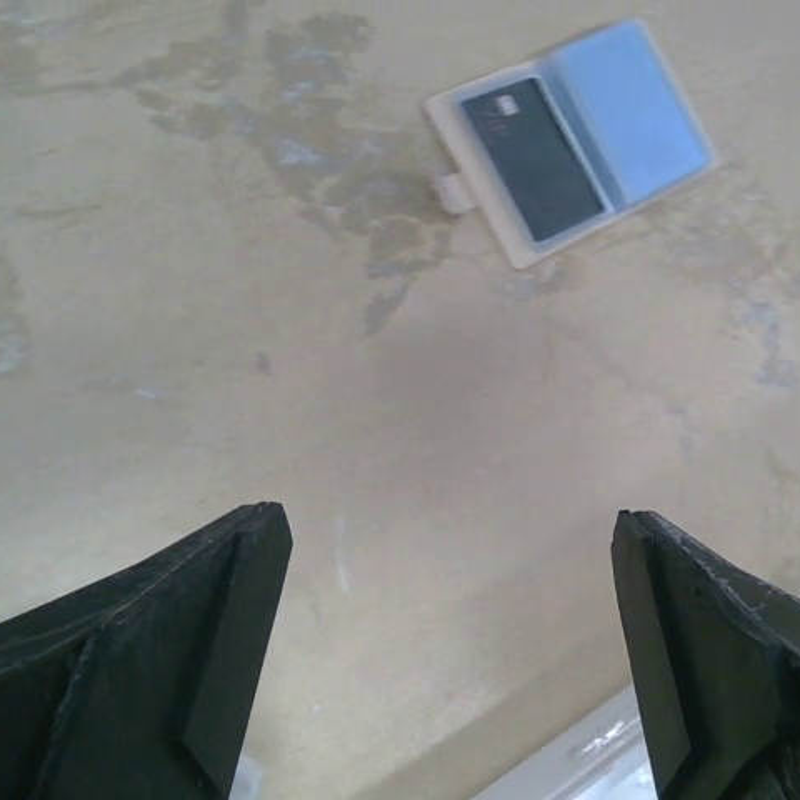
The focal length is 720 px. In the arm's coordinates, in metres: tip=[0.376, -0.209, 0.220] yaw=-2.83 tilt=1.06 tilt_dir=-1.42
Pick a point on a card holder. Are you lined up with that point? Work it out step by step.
Card holder: at (575, 142)
Where the gripper would land if it went straight down: (340, 536)
Error right in the picture ≈ 0.120 m
Error up in the picture ≈ 0.221 m
Picture right, in the arm's axes = (cos(yaw), sin(yaw)) = (cos(-2.83), sin(-2.83)) = (-0.952, -0.307)
Picture up, in the arm's axes = (-sin(yaw), cos(yaw)) = (0.307, -0.952)
Move = error right · picture right + error up · picture up = 0.120 · (-0.952, -0.307) + 0.221 · (0.307, -0.952) = (-0.046, -0.247) m
Goal = tip + move = (0.376, -0.209) + (-0.046, -0.247) = (0.330, -0.456) m
Distance to move = √((-0.046)² + (-0.247)²) = 0.251 m
Lined up (within 0.02 m)? 0.251 ≥ 0.02, so no
